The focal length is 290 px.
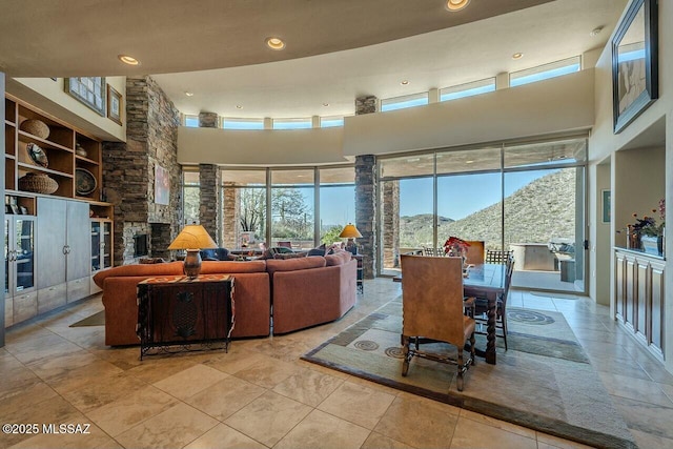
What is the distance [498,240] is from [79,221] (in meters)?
7.81

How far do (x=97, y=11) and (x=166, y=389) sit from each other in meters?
2.95

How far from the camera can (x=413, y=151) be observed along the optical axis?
6.89 metres

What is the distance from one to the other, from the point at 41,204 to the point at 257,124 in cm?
537

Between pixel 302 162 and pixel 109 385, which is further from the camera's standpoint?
pixel 302 162

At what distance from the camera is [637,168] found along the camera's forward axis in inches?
155

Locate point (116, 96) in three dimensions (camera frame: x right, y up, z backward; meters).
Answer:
(-4.39, 2.55, -5.81)

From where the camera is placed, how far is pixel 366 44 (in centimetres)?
257

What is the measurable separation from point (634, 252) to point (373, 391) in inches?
133

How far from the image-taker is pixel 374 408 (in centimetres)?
213

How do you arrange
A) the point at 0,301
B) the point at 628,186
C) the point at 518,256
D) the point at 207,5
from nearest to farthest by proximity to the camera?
the point at 207,5, the point at 0,301, the point at 628,186, the point at 518,256

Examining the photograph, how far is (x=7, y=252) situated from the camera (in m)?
3.68

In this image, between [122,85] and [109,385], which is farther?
[122,85]

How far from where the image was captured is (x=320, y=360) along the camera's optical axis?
2873mm

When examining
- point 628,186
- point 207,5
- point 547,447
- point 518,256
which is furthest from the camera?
point 518,256

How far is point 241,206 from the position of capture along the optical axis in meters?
8.52

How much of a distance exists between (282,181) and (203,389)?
6598mm

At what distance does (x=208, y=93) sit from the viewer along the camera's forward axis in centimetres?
689

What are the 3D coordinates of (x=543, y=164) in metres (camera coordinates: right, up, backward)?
(4.05, 1.17, -5.72)

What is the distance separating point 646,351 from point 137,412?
4735 millimetres

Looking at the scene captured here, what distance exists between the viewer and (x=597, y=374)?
102 inches

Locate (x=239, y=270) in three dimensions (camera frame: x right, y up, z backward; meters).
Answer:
(-1.18, -0.56, -3.53)

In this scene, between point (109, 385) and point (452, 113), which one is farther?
point (452, 113)
